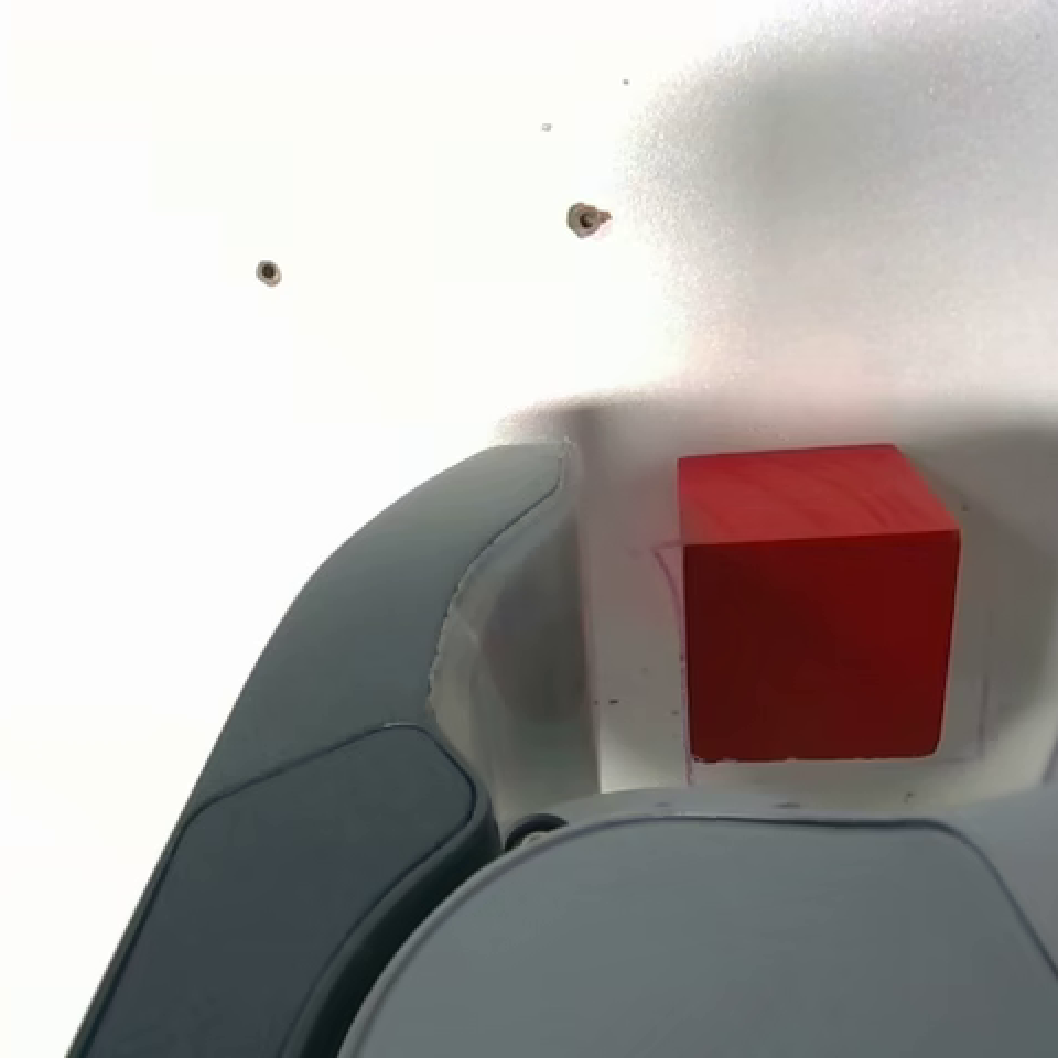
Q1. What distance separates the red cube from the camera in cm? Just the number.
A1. 12.8

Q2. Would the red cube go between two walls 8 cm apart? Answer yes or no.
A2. yes

